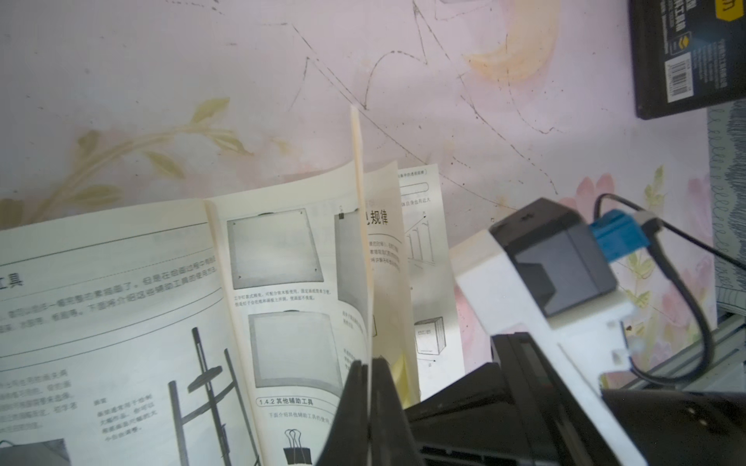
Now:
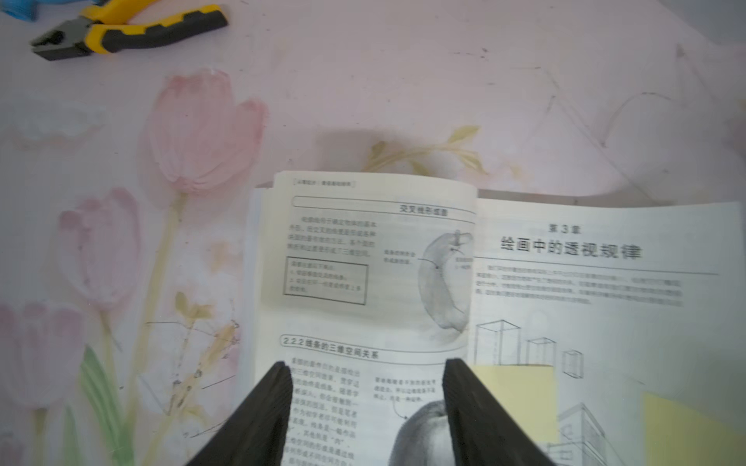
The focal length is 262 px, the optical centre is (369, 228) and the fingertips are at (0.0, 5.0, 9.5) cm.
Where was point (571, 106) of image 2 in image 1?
[328, 68]
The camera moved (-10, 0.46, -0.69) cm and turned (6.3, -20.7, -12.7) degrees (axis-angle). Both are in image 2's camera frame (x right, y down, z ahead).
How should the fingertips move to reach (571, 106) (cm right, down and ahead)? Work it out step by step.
Match in image 1: (328, 68)
Lens distortion: small
Without the rotation = (328, 68) rotated by (-6.3, 20.7, 12.7) degrees = (455, 106)
Parallax in x = 455 - 571 = -116 px
Pixels from centre = 455 - 369 = 86 px
Depth = (focal length × move right - pixels from centre × move ahead) / parallax = (262 × (-10) - 86 × (-0.69)) / (-116) = (-2620 - (-59.34)) / (-116) = -2560.66 / (-116) = 22.1 cm
Right of the camera ≈ 17.1 cm
Down from the camera ≈ -9.7 cm
From the fingertips = (right, down, depth) - fingertips = (17.1, -9.7, 22.1) - (0.0, 5.0, 9.5) = (17.1, -14.7, 12.6) cm
Between the fingers? no
